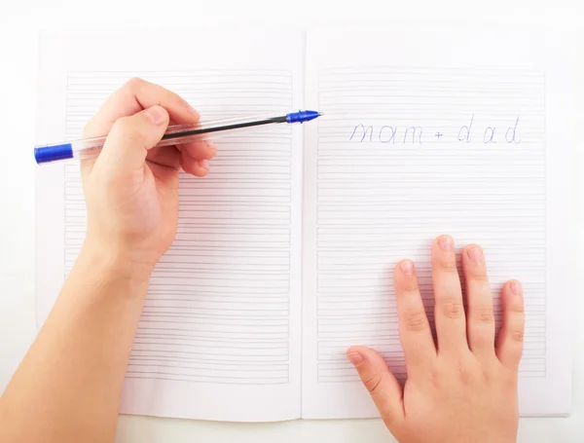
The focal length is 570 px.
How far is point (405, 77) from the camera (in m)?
0.317
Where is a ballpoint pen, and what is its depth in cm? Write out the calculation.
Pixel: (168, 136)
Endpoints: (34, 156), (318, 113)
Size in pixels = sqrt((318 - 34)^2 + (156 - 113)^2) = 287 px
Physical size: about 14.6 cm
Depth = focal length * physical size / size in pixels = 570 * 14.6 / 287 = 29.0 cm
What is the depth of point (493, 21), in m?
0.323
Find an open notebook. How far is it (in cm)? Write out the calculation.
Pixel: (325, 205)
Endpoints: (41, 248), (570, 166)
Size in pixels = sqrt((570 - 41)^2 + (248 - 166)^2) = 535 px
Physical size: about 30.0 cm
Depth = focal length * physical size / size in pixels = 570 * 30.0 / 535 = 32.0 cm
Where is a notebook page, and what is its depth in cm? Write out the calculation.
Pixel: (425, 187)
Endpoints: (376, 415), (455, 29)
Size in pixels = sqrt((455 - 376)^2 + (415 - 29)^2) = 394 px
Physical size: about 22.0 cm
Depth = focal length * physical size / size in pixels = 570 * 22.0 / 394 = 31.8 cm
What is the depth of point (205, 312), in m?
0.318
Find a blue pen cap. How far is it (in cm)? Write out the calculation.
Pixel: (53, 153)
Endpoints: (34, 156), (72, 150)
Size in pixels = sqrt((72 - 34)^2 + (156 - 150)^2) = 38 px
Physical size: about 1.9 cm
Depth = focal length * physical size / size in pixels = 570 * 1.9 / 38 = 28.5 cm
